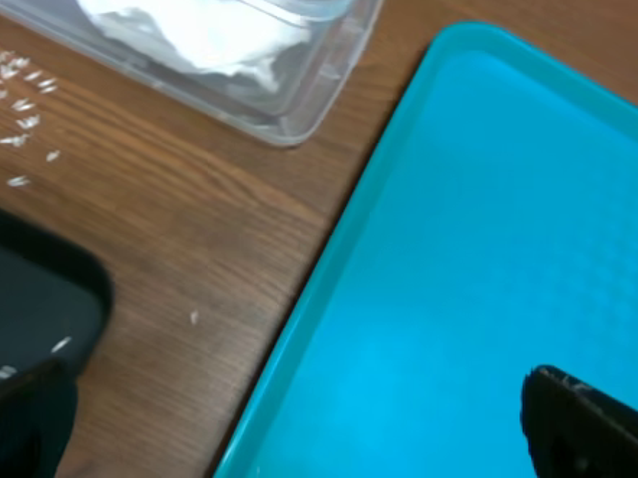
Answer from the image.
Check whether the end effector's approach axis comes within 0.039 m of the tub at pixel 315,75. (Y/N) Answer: Y
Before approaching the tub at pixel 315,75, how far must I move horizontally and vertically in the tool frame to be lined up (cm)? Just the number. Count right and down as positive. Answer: 0.8, -2.4
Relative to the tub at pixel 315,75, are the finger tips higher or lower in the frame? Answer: lower
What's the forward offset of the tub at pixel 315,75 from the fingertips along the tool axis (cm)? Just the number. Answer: 23.4
